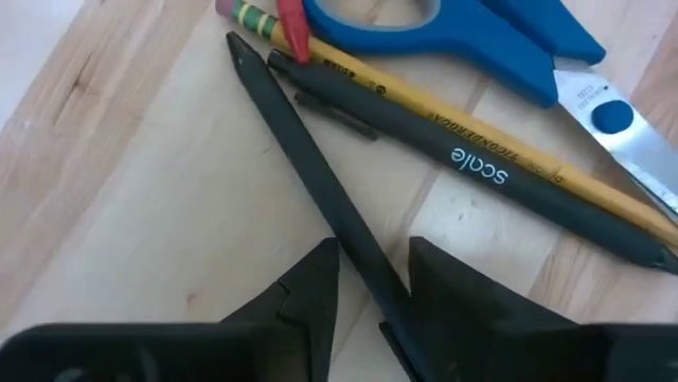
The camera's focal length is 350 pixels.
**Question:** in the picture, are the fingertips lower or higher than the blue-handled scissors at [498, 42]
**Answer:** lower

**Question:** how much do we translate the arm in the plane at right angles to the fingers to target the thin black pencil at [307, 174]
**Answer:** 1.9 cm left and 2.7 cm up

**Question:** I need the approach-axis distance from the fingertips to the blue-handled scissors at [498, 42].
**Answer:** approximately 0.8 cm

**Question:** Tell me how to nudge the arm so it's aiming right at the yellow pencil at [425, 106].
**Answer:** 1.3 cm right and 4.5 cm up

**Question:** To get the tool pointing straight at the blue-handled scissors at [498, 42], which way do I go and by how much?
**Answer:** 3.4 cm right and 6.2 cm up

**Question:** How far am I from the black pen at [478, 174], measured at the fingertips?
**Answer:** approximately 3.9 cm

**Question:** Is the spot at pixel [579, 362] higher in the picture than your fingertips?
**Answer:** no

